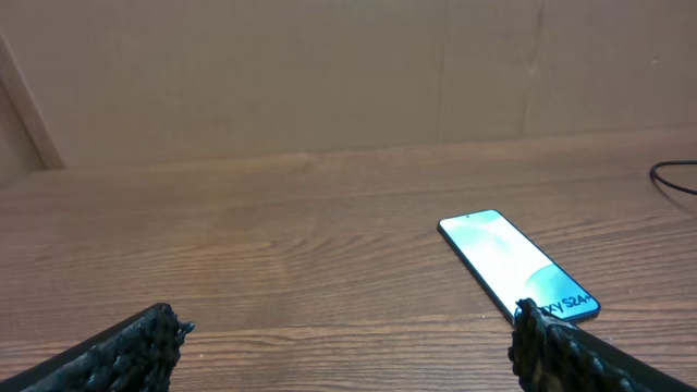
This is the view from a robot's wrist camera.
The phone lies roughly 277 millimeters from the fingertips.
